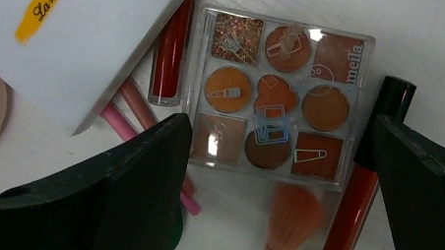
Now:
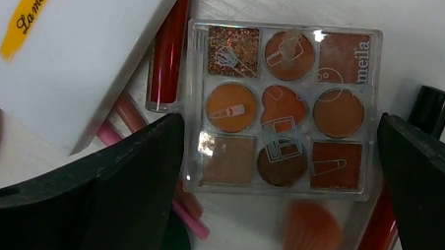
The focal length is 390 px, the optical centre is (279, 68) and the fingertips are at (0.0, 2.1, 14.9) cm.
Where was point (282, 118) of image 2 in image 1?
[273, 106]
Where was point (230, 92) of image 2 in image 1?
[229, 75]
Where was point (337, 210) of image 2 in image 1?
[317, 194]
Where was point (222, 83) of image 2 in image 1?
[222, 66]
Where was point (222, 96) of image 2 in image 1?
[220, 78]
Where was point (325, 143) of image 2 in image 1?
[310, 134]
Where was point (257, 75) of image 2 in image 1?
[256, 63]
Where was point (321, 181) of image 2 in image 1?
[301, 168]
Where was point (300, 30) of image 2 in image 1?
[301, 26]
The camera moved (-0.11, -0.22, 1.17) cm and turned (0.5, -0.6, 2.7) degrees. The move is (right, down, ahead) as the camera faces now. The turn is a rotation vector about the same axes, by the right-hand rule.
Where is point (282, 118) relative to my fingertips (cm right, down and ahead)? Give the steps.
Same point in image 1: (273, 106)
Lens distortion: small
Without the rotation = (273, 106) rotated by (-0.5, 0.6, -2.7) degrees = (279, 110)
Shift in y = 110 − 118 = -8 px, too small to triangulate
Depth by eye ≈ 14.4 cm
Right of the camera = (x − centre x) × depth ÷ focal length = (282 − 279) × 14.4 ÷ 390 = 0.1 cm
Down from the camera = (y − centre y) × depth ÷ focal length = (118 − 68) × 14.4 ÷ 390 = 1.8 cm
From the fingertips = (right, down, depth) − fingertips = (0.1, 1.8, 14.4) − (0.0, 2.1, 14.9) = (0.1, -0.3, -0.5) cm
Would the fingertips close on that exact spot? yes
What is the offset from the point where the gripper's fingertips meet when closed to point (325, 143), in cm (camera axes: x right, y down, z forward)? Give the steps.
Same point in image 1: (310, 134)
Lens distortion: small
Without the rotation = (310, 134) rotated by (-0.5, 0.6, -2.7) degrees = (317, 136)
Shift in x = 317 − 325 = -8 px, too small to triangulate
Depth by eye ≈ 14.6 cm
Right of the camera = (x − centre x) × depth ÷ focal length = (325 − 279) × 14.6 ÷ 390 = 1.7 cm
Down from the camera = (y − centre y) × depth ÷ focal length = (143 − 68) × 14.6 ÷ 390 = 2.8 cm
From the fingertips = (right, down, depth) − fingertips = (1.7, 2.8, 14.6) − (0.0, 2.1, 14.9) = (1.7, 0.7, -0.3) cm
Would the fingertips close on that exact spot? yes
